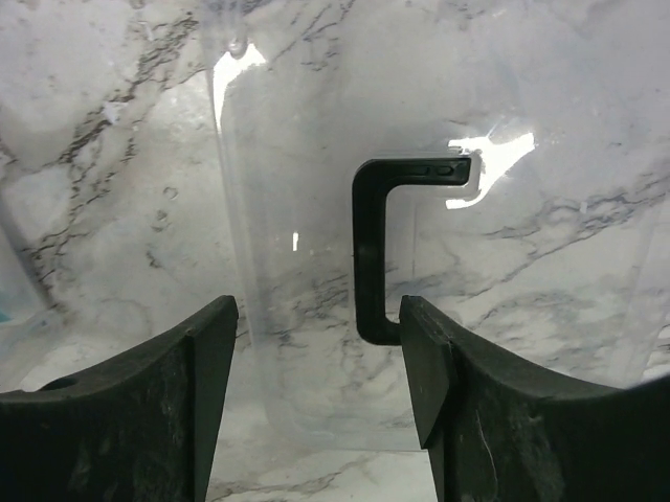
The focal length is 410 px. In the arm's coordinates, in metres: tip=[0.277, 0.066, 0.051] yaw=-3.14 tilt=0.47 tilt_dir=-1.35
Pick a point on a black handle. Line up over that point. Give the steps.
Black handle: pixel (378, 177)
Spot straight below the gripper: (329, 259)
Gap right in the image: about 0.020 m
Gap up in the image: about 0.039 m
Image right, in the arm's axes = (cos(yaw), sin(yaw)) = (cos(-3.14), sin(-3.14)) = (-1.000, -0.002)
Image up, in the arm's axes = (-sin(yaw), cos(yaw)) = (0.002, -1.000)
Move = gap right * image right + gap up * image up = 0.020 * (-1.000, -0.002) + 0.039 * (0.002, -1.000) = (-0.020, -0.039) m
Target = tip + move = (0.277, 0.066) + (-0.020, -0.039) = (0.257, 0.027) m
Distance to move = sqrt((-0.020)^2 + (-0.039)^2) = 0.044 m
Already lined up (within 0.02 m)? 0.044 >= 0.02, so no
